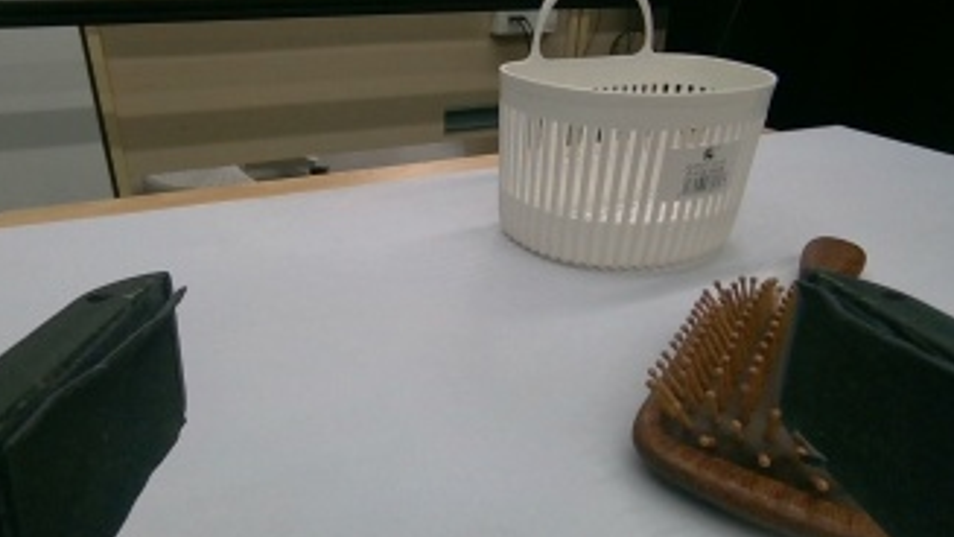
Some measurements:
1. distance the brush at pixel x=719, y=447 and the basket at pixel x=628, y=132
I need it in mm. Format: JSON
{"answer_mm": 168}
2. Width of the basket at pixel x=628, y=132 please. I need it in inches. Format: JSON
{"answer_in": 5.6}
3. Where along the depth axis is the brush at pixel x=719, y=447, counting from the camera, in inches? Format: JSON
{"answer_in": 7.9}
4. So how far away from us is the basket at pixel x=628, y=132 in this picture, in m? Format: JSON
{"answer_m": 0.315}
